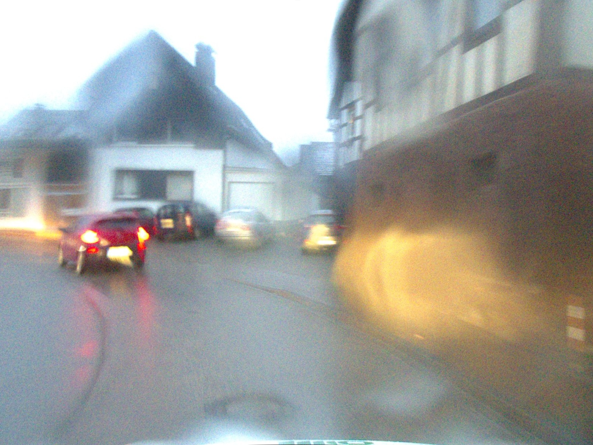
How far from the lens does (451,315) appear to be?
8.58 m

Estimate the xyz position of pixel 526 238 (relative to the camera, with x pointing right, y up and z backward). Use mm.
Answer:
(2650, -171, -6898)

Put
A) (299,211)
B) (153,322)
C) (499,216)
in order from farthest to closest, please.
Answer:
(299,211)
(153,322)
(499,216)

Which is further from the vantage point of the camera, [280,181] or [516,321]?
[280,181]

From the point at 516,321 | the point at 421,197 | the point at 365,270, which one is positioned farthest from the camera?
the point at 365,270

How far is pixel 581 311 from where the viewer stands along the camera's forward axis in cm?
638

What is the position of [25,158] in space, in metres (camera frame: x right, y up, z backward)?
(-14.67, 3.31, -32.36)

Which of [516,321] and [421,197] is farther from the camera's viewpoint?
[421,197]

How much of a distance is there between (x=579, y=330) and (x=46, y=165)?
98.0 feet

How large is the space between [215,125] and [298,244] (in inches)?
405

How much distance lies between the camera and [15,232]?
32092 mm

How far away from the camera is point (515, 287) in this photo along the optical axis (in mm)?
7044

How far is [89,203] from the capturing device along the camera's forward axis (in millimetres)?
29853

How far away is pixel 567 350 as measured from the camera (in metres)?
6.33

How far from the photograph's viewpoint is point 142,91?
2959cm

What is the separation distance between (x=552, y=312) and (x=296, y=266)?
1088 centimetres

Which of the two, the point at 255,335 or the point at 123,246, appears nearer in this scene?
the point at 255,335

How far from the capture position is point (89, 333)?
314 inches

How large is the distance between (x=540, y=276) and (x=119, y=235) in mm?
10632

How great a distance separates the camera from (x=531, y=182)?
682 centimetres

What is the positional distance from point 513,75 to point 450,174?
1912 millimetres

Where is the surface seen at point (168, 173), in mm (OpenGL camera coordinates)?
(-6291, 2283, -29269)

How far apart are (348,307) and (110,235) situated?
291 inches
